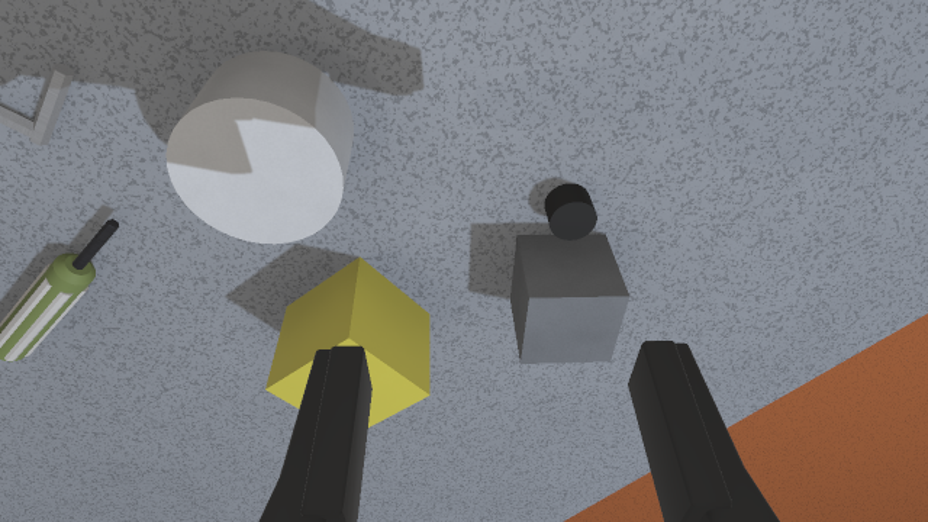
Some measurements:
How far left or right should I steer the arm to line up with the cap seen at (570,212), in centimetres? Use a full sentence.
To be in line with the cap seen at (570,212), the fingertips should slide 3.6 centimetres to the right.

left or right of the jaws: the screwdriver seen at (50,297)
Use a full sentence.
With respect to the fingers, the screwdriver seen at (50,297) is located on the left.

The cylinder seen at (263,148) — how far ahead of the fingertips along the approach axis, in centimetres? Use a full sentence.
The forward distance from the fingertips along the gripper's axis to the cylinder seen at (263,148) is 7.5 centimetres.

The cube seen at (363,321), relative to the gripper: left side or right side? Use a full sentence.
Relative to the gripper, the cube seen at (363,321) is on the left.

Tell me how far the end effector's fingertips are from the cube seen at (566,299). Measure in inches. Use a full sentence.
The cube seen at (566,299) is located 3.8 inches from the end effector's fingertips.

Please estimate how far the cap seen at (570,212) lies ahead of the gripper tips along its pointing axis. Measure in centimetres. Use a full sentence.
Projected onto the approach axis, the distance from the fingertips to the cap seen at (570,212) comes to 9.8 centimetres.

